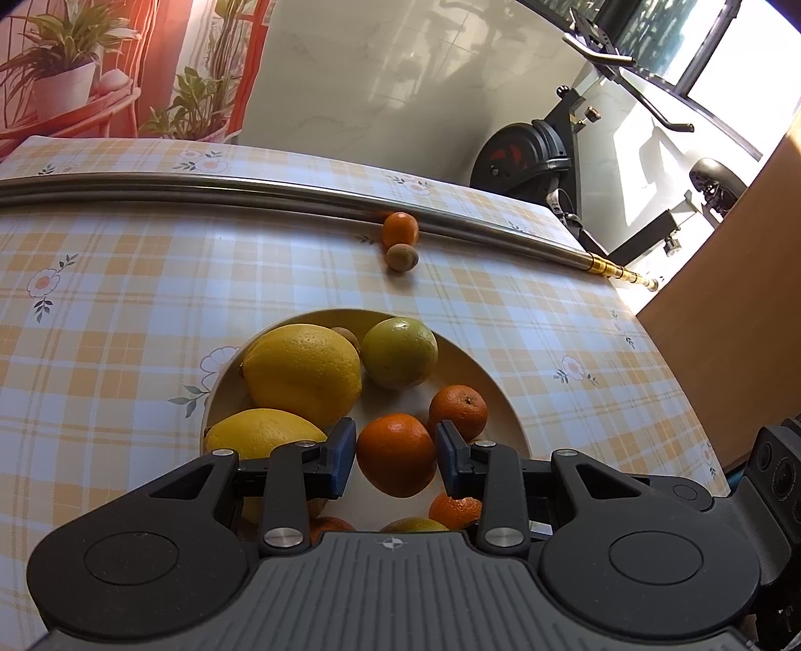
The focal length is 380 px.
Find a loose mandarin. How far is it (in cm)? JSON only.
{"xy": [401, 228], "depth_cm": 33.8}
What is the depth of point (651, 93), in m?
0.88
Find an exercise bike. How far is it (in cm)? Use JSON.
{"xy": [541, 150], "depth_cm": 108.4}
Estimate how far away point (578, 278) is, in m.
0.49
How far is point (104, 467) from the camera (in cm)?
14.5
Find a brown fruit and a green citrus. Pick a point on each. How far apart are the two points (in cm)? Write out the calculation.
Brown fruit: at (402, 257), depth ≈ 32.4 cm
Green citrus: at (401, 353), depth ≈ 21.9 cm
Gap in the image plane ≈ 8.1 cm
Depth gap = 32.4 - 21.9 = 10.5 cm
Straight-line distance = √(gap in the image plane² + depth gap²) = √(8.1² + 10.5²) = 13.3 cm
